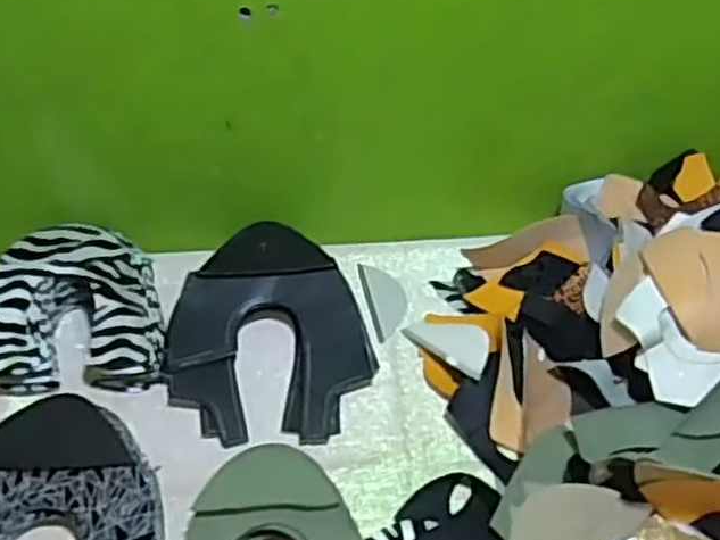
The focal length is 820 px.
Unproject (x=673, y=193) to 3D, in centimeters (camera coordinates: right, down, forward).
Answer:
(31.8, -7.7, 82.2)

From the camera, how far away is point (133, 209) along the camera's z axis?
87.5cm

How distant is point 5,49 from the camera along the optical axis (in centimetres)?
72.0

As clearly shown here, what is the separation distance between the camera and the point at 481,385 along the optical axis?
75.8cm

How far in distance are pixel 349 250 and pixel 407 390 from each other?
188mm

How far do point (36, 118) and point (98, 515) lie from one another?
367 mm

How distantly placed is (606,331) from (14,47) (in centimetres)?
59.3

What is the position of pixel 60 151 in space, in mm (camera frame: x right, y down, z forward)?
(-292, -116, 813)

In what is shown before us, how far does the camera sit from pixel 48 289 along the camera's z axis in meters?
0.806

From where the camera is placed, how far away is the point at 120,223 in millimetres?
877

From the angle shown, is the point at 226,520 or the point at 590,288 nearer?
the point at 226,520

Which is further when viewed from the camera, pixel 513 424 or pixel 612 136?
pixel 612 136

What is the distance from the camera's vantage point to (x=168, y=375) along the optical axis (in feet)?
2.590

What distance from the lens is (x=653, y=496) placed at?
0.689 m

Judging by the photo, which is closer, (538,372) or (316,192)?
(538,372)

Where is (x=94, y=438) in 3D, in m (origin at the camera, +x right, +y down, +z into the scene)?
(-0.220, 0.139, 0.699)

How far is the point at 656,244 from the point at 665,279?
36mm

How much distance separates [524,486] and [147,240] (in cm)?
46.5

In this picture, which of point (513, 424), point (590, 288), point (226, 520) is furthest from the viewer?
point (590, 288)

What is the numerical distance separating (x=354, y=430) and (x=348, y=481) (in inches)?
2.02

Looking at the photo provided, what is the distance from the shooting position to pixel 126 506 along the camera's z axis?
68.3cm

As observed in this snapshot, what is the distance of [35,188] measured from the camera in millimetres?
839

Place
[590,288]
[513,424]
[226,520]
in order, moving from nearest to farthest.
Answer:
[226,520] → [513,424] → [590,288]
